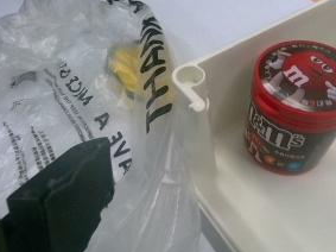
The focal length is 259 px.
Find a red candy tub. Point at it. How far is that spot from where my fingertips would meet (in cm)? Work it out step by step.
Where the fingertips would meet: pixel (227, 148), depth ~ 11.2 cm
Red candy tub: pixel (303, 107), depth ~ 13.8 cm
Forward = object depth - fingertip depth = 13.8 - 11.2 = 2.6 cm
Right of the fingertips ~ 4.3 cm
Down from the fingertips ~ -2.0 cm
Distance = sqrt(forward**2 + right**2 + down**2) = sqrt(2.6**2 + 4.3**2 + (-2.0)**2) = 5.4 cm
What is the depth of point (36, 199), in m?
0.050
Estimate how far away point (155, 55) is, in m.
0.199
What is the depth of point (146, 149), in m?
0.173
